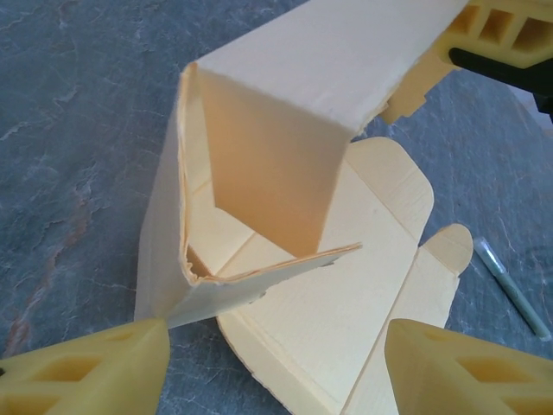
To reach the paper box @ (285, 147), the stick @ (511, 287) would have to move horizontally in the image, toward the left.
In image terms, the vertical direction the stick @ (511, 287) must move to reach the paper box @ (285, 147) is up.
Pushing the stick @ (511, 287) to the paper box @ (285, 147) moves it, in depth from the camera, closer
